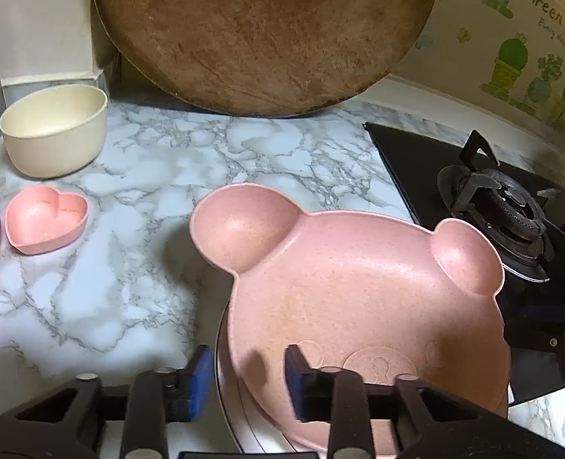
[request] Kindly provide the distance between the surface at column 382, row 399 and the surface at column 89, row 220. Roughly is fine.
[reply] Around 265 millimetres, point to point.
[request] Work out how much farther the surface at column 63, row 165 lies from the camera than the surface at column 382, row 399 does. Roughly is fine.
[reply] Close to 192 millimetres.
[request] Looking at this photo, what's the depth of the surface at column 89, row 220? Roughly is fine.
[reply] Roughly 265 millimetres from the viewpoint.
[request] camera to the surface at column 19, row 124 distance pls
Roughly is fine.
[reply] That's 283 millimetres.
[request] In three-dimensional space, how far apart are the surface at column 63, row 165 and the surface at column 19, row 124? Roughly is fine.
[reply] About 87 millimetres, straight-line.
